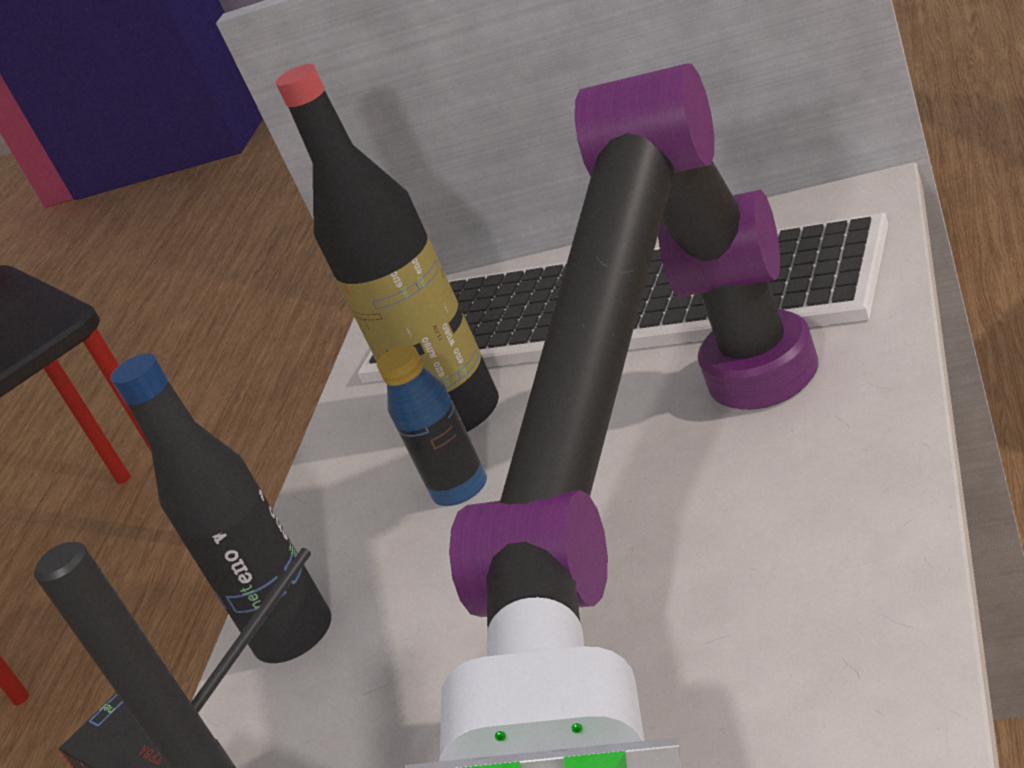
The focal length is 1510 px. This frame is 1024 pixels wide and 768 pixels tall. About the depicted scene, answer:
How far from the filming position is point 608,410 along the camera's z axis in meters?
0.840

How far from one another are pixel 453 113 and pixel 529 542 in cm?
60.2

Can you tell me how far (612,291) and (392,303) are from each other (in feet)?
0.967

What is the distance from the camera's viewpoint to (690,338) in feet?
3.793

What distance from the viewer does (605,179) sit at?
0.876 metres

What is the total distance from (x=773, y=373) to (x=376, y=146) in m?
0.462

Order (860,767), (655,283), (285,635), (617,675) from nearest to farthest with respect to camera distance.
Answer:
(617,675)
(860,767)
(285,635)
(655,283)

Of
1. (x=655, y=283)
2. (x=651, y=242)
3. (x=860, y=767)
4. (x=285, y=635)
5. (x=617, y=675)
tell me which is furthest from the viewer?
(x=655, y=283)

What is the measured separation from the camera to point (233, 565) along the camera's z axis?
3.203ft

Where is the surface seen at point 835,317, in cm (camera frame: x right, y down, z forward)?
(23.6, -4.9, 110.5)

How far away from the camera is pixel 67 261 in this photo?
373.6cm

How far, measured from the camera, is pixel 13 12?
3771 millimetres

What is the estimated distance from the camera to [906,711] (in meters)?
0.801

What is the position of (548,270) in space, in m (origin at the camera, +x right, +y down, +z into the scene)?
(0.031, -0.098, 1.300)

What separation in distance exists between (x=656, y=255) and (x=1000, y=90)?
1733 mm

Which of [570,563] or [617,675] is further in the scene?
[570,563]

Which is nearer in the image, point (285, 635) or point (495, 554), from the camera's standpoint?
point (495, 554)

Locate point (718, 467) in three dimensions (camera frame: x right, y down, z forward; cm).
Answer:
(14.0, 5.7, 102.5)

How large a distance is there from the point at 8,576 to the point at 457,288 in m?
1.580

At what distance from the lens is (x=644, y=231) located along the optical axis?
34.14 inches

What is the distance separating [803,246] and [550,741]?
2.015 ft

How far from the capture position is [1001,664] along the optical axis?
5.189 ft
